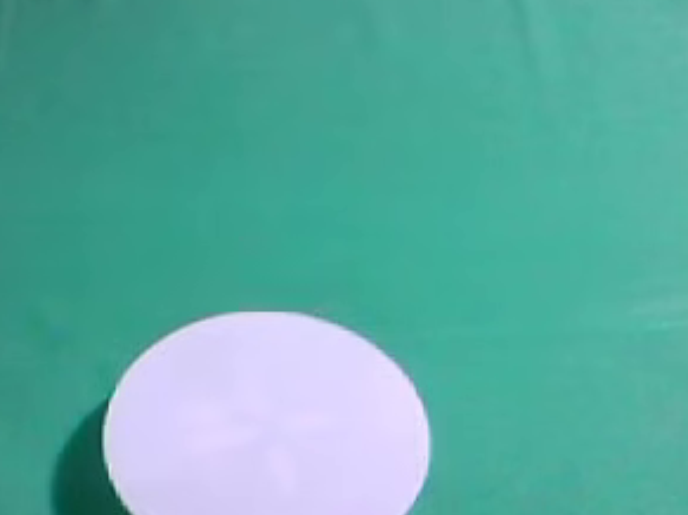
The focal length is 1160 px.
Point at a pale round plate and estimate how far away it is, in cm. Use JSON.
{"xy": [265, 442], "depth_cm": 42.2}
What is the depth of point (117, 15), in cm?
64.1
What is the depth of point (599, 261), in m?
0.48
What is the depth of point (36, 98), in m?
0.59
